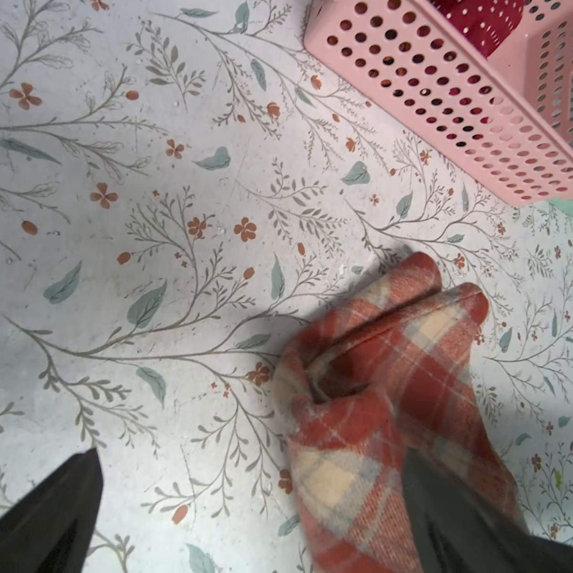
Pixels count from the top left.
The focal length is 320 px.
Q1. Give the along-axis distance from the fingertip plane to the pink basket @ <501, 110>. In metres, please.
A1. roughly 0.235 metres

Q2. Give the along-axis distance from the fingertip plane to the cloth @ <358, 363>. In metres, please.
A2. roughly 0.128 metres

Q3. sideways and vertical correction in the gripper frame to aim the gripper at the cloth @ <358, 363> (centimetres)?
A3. 8.3 centimetres to the right; 6.9 centimetres down

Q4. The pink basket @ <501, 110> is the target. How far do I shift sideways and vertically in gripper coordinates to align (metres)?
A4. 0.210 metres to the right; 0.089 metres up

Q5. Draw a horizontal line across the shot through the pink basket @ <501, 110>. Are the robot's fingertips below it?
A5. yes

